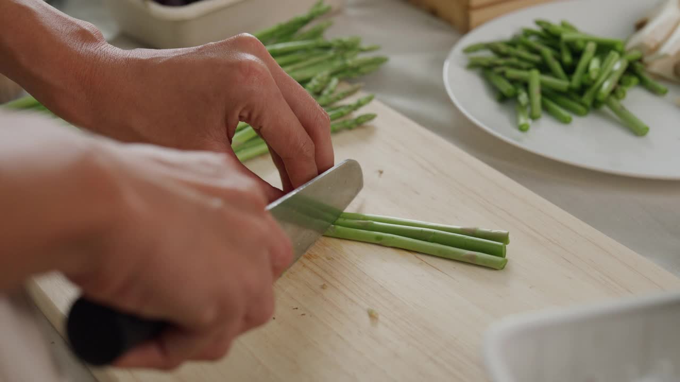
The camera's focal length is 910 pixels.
> Tell me the width of the cut asparagus spear located at (417, 246) in the real world. I need it in inches.
0.3 in.
> In the actual world, the knife located at (288, 212) is how far from the cut asparagus spear located at (417, 246)?
Options: 4.4 in | 3.1 in
4.4 in
> Across, is the knife bigger than 3 in?
Options: No | Yes
No
> How far away from the viewer does the cut asparagus spear located at (417, 246) sit?
Options: 27.2 in | 13.9 in
27.2 in
